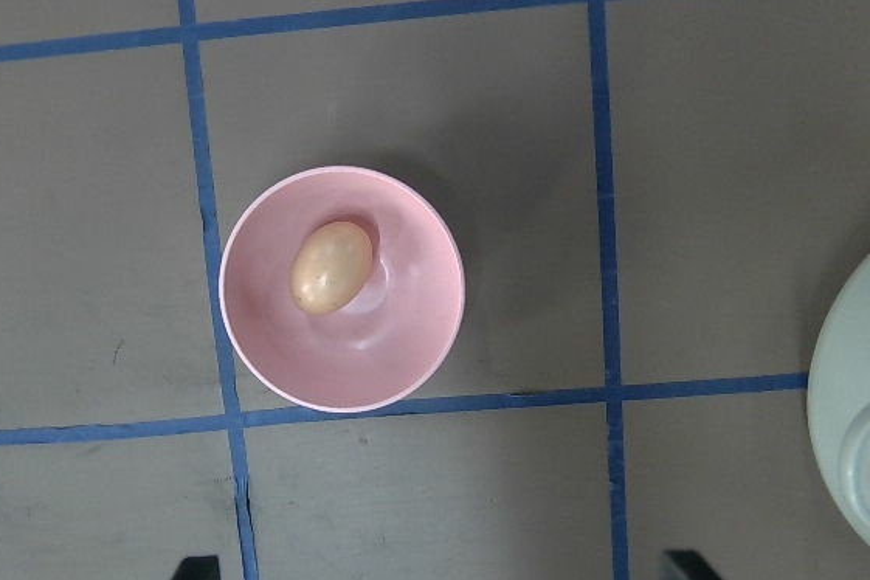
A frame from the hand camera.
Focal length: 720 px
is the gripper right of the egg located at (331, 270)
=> yes
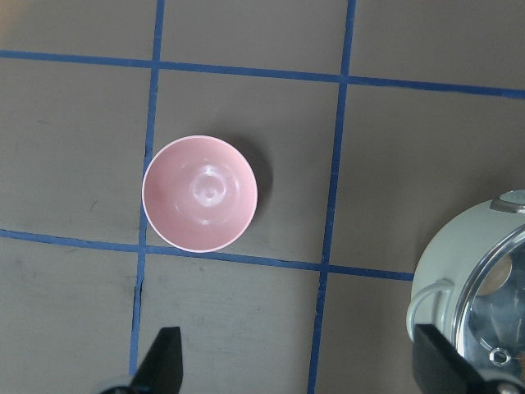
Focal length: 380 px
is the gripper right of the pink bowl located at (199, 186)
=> yes
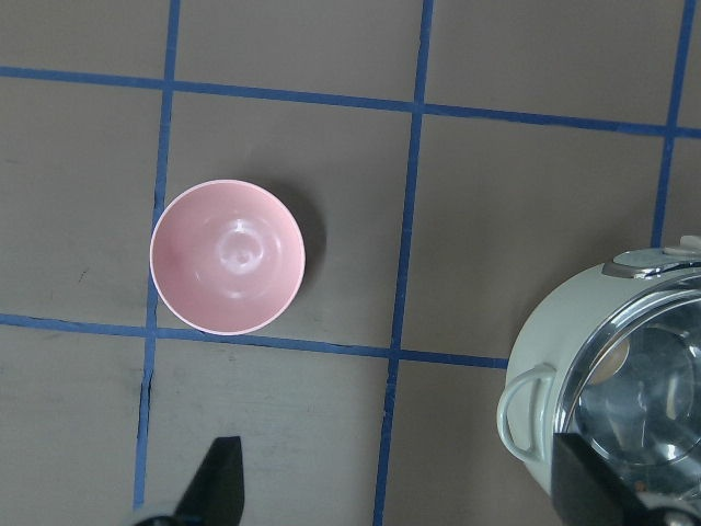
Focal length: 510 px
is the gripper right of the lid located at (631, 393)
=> no
